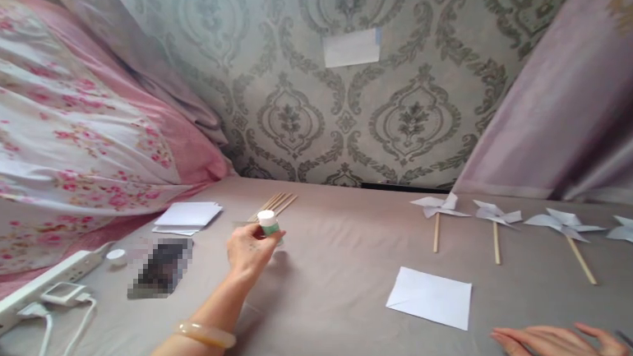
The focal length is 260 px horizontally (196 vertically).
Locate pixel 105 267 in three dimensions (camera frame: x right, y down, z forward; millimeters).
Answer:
(-404, 223, 453)

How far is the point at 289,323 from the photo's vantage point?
12.05 inches

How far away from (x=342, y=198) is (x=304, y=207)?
4.35 inches

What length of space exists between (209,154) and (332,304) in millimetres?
682

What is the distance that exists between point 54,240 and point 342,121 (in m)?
0.779

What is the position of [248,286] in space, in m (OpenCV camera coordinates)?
(-0.089, 0.185, 0.307)

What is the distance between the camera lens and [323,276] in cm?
40.0

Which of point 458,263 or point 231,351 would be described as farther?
point 458,263

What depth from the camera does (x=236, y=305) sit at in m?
0.285

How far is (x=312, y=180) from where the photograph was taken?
960 mm

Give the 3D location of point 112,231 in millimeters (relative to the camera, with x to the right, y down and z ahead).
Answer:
(-495, 171, 600)

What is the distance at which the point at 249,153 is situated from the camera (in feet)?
3.253

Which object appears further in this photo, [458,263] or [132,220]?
[132,220]

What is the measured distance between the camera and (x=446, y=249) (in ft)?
1.516

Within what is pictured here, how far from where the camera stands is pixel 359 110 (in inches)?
30.78

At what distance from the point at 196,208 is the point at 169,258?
7.58 inches

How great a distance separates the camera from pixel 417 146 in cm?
78.6

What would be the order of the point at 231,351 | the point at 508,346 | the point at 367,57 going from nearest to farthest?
the point at 508,346 → the point at 231,351 → the point at 367,57

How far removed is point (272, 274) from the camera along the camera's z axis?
1.340 ft

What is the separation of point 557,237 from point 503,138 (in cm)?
28.8

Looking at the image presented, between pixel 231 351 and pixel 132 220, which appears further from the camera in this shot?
pixel 132 220

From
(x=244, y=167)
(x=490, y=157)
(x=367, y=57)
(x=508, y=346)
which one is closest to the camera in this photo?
(x=508, y=346)

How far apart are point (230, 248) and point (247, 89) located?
0.678 m
